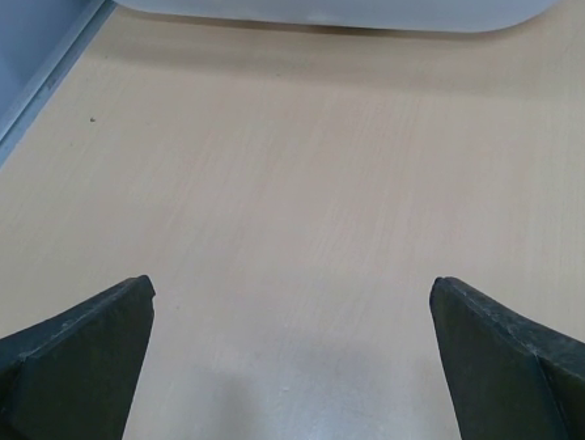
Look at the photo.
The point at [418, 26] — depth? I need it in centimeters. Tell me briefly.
Estimated at 27.6 cm.
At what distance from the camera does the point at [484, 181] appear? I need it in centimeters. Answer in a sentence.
The depth is 23.1 cm.
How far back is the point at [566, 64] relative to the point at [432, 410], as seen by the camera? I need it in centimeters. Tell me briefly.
About 7.5 cm further away.
